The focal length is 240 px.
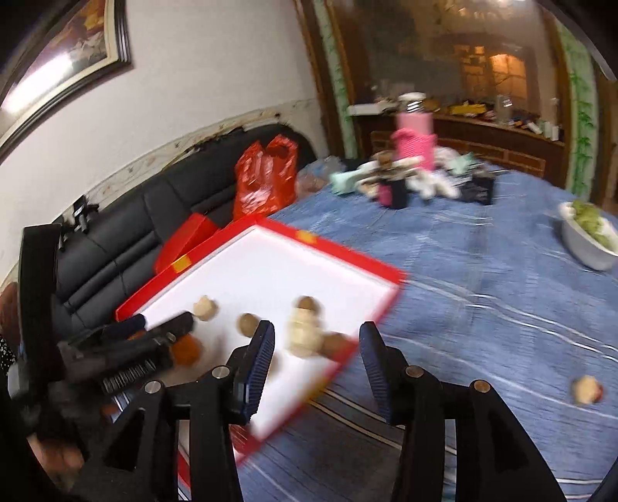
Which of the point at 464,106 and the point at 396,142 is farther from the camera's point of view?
the point at 464,106

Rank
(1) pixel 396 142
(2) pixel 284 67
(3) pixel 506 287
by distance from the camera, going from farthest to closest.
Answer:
(2) pixel 284 67 > (1) pixel 396 142 > (3) pixel 506 287

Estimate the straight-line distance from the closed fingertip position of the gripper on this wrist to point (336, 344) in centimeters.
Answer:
5.7

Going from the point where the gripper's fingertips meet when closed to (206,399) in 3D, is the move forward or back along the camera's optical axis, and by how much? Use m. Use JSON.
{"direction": "back", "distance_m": 0.067}

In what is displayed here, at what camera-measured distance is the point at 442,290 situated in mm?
223

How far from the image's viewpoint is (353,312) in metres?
0.223

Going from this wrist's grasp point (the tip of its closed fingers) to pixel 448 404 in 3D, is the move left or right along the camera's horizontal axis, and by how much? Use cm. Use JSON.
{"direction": "right", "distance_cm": 4.4}

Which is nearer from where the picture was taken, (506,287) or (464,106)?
(506,287)

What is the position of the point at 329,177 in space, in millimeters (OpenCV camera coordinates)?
(66, -423, 1090)

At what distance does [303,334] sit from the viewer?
182 millimetres

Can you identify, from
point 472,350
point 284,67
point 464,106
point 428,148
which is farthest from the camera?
point 284,67

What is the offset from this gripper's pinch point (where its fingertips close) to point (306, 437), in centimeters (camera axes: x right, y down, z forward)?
(-0.8, 9.0, 1.3)

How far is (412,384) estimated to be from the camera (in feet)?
0.226

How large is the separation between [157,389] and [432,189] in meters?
0.407

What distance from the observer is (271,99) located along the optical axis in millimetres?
1327

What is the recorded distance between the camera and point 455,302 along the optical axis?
0.207 meters

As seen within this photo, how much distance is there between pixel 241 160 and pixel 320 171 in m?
0.380

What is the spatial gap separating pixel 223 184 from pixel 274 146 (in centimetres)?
44.7

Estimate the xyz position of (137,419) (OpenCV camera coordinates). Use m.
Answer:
(-0.059, 0.051, 0.049)

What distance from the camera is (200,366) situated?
199 mm

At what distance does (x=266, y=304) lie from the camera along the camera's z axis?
0.250 m

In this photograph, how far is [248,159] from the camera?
2.836 ft

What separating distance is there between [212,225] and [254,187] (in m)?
0.224

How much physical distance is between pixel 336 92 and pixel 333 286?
5.400 feet

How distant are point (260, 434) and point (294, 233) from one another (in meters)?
0.241

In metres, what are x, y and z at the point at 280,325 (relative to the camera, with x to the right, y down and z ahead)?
(-0.034, 0.058, 0.225)

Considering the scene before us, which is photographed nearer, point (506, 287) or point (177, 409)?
point (177, 409)
